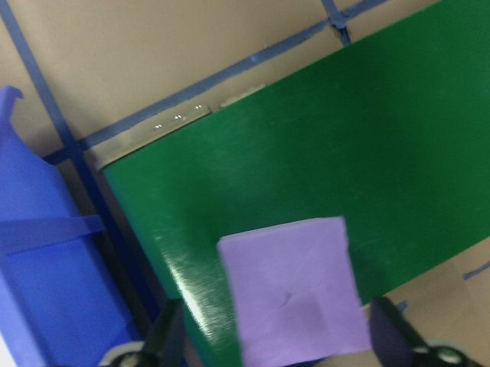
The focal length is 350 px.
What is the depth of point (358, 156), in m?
0.221
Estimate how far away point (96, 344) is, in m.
0.203
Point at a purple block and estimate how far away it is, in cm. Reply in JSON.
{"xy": [295, 295], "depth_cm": 21.6}
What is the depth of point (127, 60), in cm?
29.0
